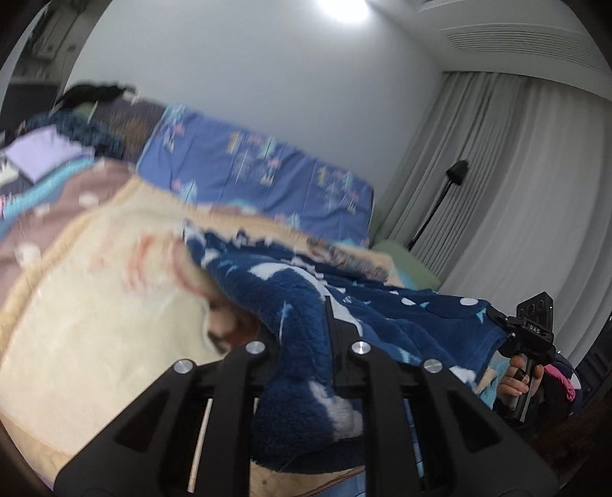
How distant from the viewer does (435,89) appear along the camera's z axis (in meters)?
1.59

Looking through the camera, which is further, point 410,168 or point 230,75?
point 410,168

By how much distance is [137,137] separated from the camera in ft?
3.00

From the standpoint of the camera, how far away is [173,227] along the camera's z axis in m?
0.55

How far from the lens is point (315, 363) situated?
7.3 cm

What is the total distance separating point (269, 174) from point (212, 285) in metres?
0.99

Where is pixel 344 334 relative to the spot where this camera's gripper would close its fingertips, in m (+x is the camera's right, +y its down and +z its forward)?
(0.016, 0.002, -0.043)

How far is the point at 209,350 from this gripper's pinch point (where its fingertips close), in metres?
0.26

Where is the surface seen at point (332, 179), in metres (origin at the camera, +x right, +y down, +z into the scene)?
(0.175, -0.417, 1.517)

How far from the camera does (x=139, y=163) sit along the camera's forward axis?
34.67 inches

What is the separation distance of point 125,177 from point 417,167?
1912 mm

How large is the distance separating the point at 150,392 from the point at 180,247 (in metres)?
0.49

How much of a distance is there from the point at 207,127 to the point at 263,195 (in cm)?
51.8

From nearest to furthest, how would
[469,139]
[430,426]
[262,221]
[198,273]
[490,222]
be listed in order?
[430,426] < [198,273] < [262,221] < [490,222] < [469,139]

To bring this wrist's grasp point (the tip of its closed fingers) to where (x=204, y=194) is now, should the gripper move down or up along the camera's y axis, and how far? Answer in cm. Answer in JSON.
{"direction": "up", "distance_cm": 28.2}

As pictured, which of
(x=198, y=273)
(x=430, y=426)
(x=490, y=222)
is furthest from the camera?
(x=490, y=222)

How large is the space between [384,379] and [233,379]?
47 mm

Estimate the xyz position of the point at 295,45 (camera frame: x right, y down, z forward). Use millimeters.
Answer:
(-69, -1320, 1162)

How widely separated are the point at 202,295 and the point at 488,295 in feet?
4.60

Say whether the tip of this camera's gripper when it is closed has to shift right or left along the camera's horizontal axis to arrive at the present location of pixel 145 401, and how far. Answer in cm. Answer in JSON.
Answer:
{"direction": "left", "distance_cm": 4.9}

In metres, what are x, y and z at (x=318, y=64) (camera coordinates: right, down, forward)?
(0.082, -1.221, 1.269)

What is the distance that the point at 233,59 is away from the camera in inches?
42.66

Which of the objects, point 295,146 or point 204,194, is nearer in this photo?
point 204,194

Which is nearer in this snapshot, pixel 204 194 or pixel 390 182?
pixel 204 194

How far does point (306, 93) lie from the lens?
1341mm

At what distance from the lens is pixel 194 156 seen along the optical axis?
1.09 m

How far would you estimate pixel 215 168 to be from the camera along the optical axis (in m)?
1.15
